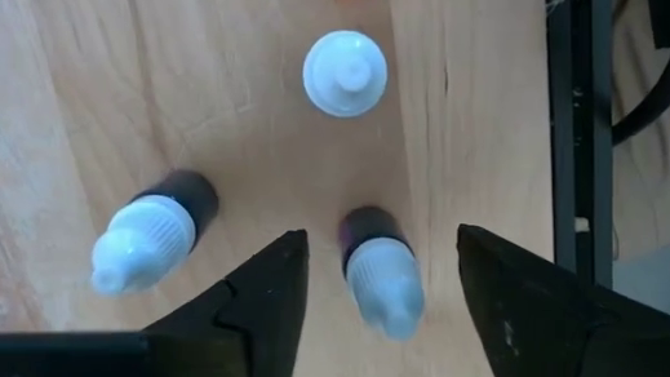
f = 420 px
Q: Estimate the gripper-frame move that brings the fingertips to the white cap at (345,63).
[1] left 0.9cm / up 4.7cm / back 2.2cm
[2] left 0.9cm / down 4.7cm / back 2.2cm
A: 1
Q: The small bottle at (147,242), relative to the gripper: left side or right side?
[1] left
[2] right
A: 1
